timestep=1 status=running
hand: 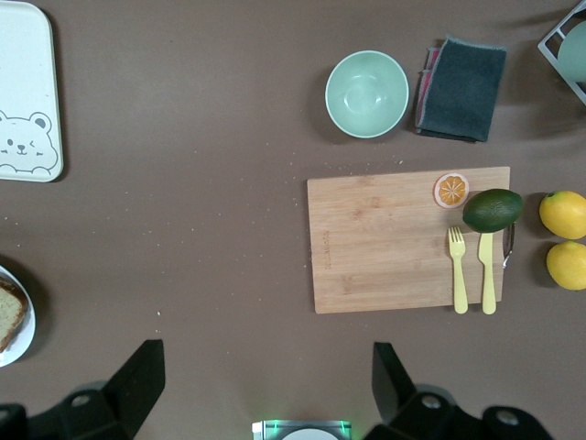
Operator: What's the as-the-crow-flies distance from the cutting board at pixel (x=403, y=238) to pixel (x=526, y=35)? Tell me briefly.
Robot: Around 36.1 centimeters.
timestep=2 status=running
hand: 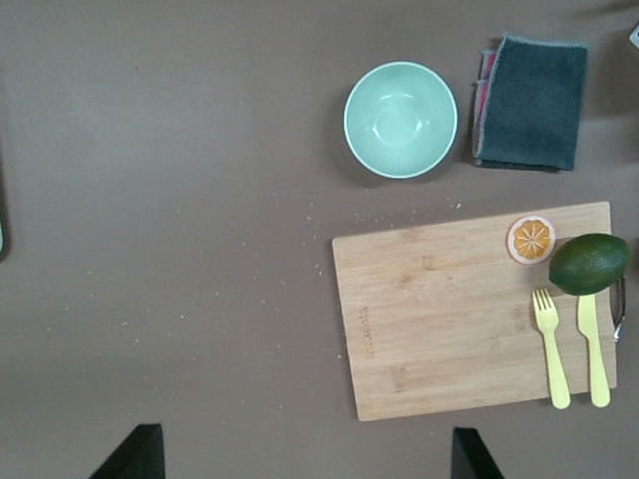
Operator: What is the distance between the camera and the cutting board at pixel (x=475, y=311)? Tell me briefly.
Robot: 57.8 centimeters.
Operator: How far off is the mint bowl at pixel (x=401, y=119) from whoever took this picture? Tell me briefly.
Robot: Depth: 55.6 centimeters.
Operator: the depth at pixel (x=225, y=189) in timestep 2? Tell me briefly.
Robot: I'd say 59.4 centimeters.
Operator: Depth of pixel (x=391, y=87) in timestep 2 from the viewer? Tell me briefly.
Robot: Its depth is about 54.0 centimeters.
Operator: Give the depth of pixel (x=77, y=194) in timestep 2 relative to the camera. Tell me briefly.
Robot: Maybe 60.6 centimeters.
